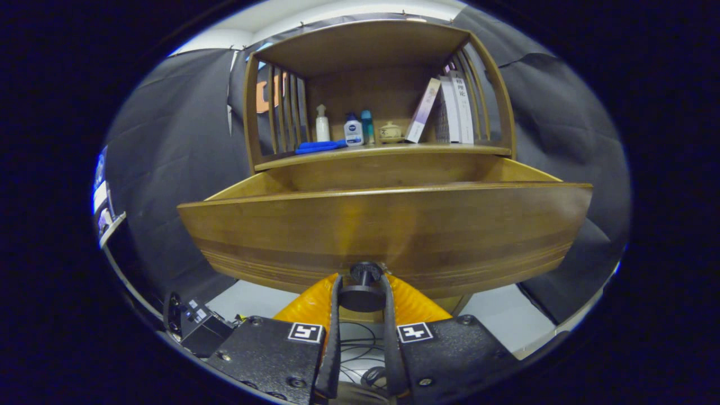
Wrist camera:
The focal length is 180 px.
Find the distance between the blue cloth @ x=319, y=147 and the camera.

20.1 in

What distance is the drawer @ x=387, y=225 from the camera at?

5.2 in

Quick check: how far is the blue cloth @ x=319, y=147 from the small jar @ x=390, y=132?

8.8 in

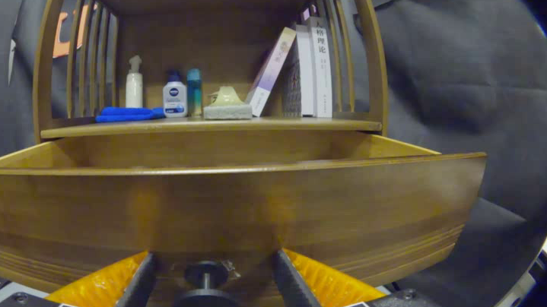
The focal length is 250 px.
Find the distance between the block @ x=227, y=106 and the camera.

13.5 in

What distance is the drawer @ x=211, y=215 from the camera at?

5.0 in

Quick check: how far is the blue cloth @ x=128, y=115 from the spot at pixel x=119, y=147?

6.1 in

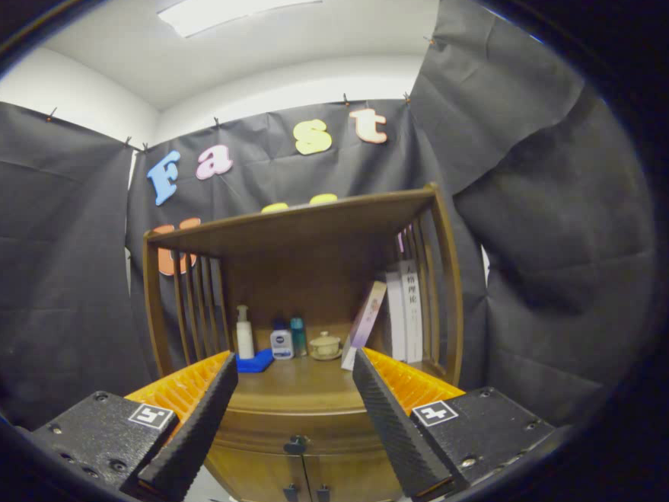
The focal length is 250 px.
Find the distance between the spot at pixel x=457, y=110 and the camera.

32.0 in

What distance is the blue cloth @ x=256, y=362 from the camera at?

21.9 in

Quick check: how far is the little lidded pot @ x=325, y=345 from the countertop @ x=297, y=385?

6.3 in

